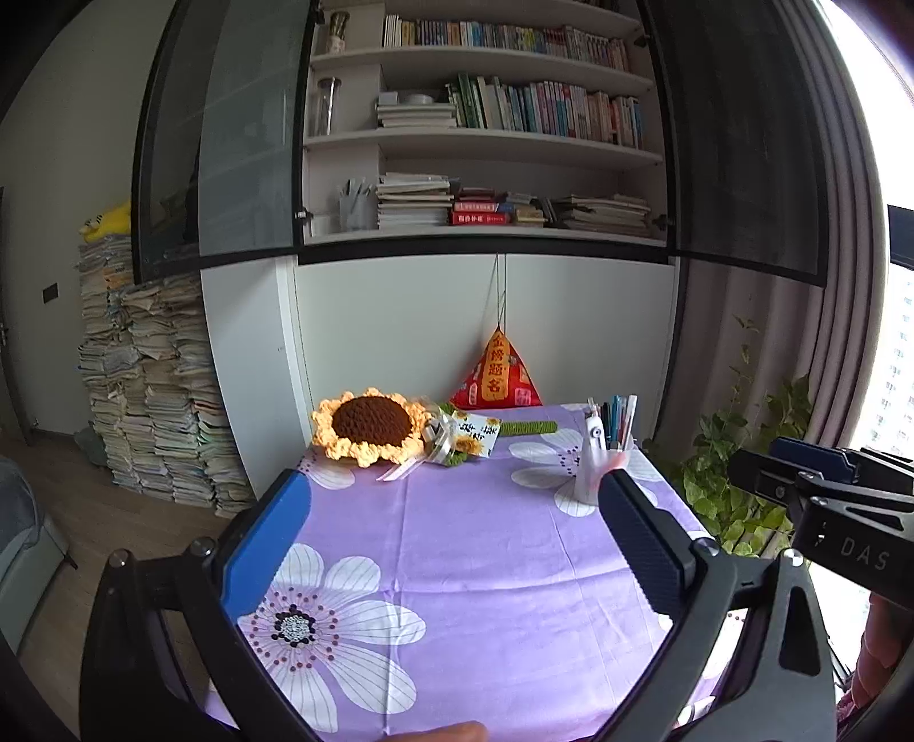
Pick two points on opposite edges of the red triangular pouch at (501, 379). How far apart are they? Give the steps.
Physical size ≈ 17.8 cm
Edge pixels: (476, 363), (541, 404)
Apparent size = √((541 - 476)² + (404 - 363)²) = 77 px
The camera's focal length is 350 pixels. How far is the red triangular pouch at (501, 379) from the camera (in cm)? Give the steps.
Distance from the camera = focal length · physical size / apparent size = 350 · 17.8 / 77 = 80.9 cm
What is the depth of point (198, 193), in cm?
62.2
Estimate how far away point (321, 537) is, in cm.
38.7
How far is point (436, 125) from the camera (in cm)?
73.0
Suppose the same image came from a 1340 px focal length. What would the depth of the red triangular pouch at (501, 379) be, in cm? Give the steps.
Distance from the camera = focal length · physical size / apparent size = 1340 · 17.8 / 77 = 309.8 cm
